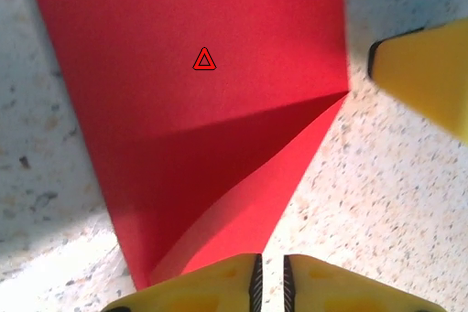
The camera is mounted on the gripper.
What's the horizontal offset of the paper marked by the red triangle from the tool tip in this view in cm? 2.3cm to the left
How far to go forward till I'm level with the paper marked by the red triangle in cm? 5.1cm
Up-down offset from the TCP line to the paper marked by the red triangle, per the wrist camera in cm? 4.3cm up
